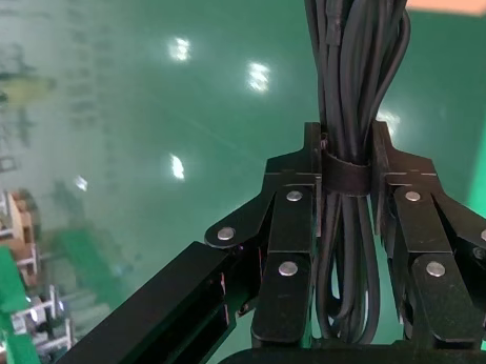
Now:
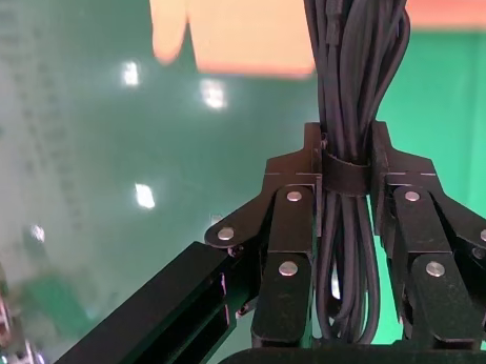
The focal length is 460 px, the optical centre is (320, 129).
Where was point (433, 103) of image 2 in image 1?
out of view
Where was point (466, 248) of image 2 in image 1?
on the gripper
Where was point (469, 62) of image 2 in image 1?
out of view
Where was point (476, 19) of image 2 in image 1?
out of view
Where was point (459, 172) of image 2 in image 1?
out of view
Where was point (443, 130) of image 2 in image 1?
out of view
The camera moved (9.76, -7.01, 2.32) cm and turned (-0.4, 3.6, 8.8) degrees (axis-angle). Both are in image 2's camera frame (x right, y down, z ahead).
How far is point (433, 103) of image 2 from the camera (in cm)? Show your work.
Match in image 1: out of view, so can't triangulate
Estimated depth ≈ 34.5 cm
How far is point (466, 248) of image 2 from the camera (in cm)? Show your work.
Match in image 1: it moves with the camera, so can't triangulate
Estimated depth ≈ 10.8 cm
